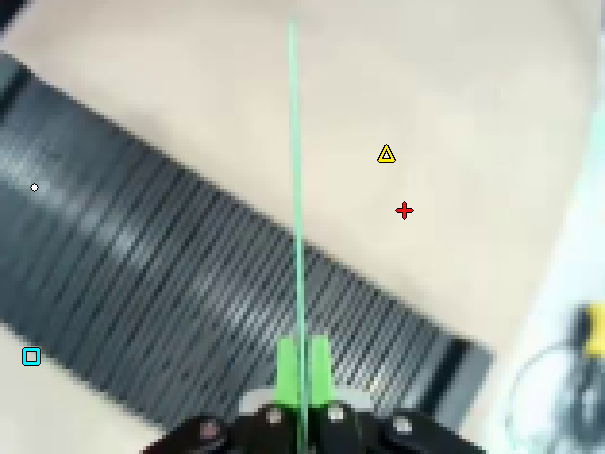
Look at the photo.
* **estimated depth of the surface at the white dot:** 27.0 cm
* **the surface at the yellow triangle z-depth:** 35.4 cm
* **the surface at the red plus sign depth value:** 35.1 cm
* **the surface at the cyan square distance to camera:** 26.9 cm
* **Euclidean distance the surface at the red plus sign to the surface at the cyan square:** 33.7 cm
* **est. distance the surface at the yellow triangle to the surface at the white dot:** 29.2 cm
